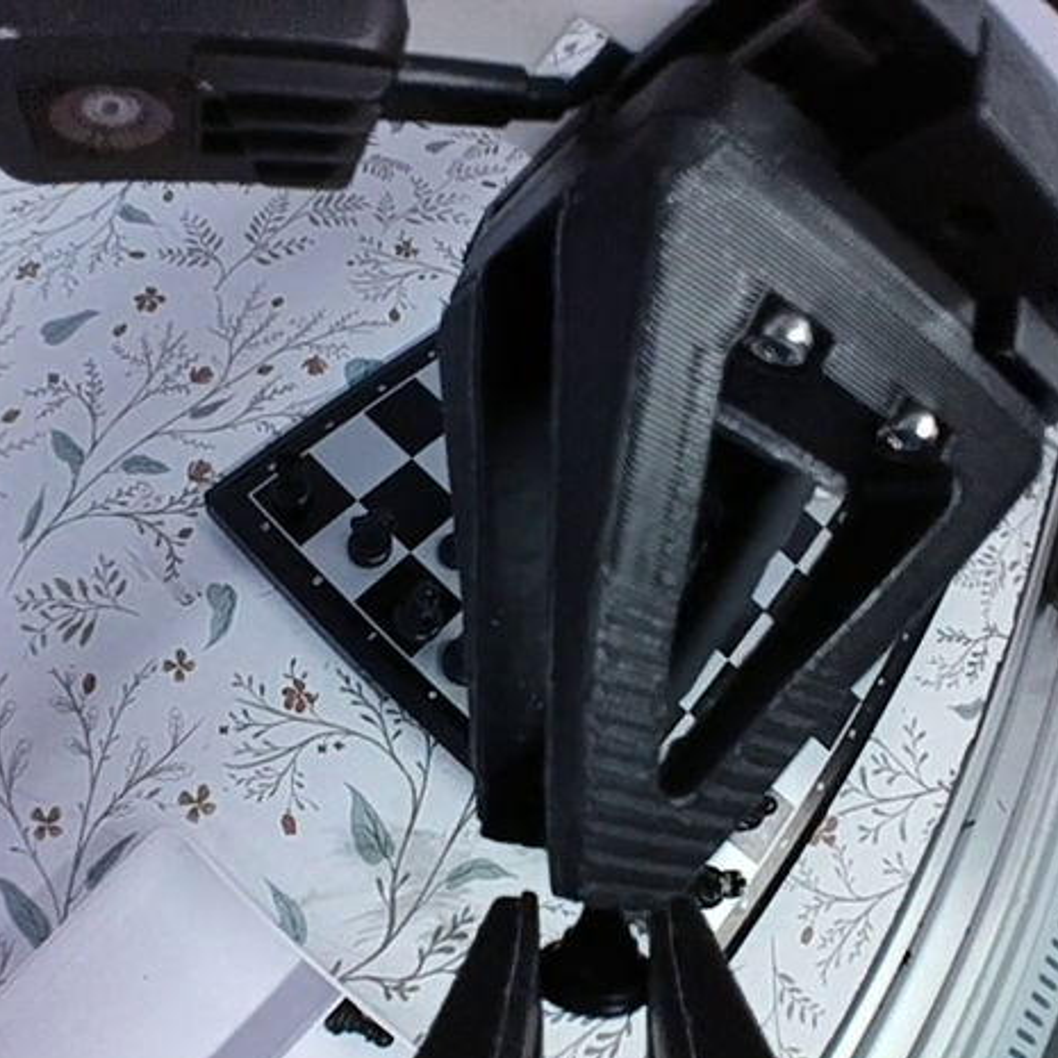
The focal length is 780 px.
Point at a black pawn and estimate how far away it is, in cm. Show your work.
Location: (419, 620)
Endpoints: (400, 637), (440, 596)
Size in pixels = √((440 - 400)² + (637 - 596)²) = 57 px
Real size ≈ 2.2 cm
Depth = focal length × real size / size in pixels = 780 × 2.2 / 57 = 30.1 cm
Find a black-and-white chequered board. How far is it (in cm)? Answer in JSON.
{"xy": [367, 449], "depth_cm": 32.0}
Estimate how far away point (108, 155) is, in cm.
7.3
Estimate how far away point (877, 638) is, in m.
0.091
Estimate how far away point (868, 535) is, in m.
0.094
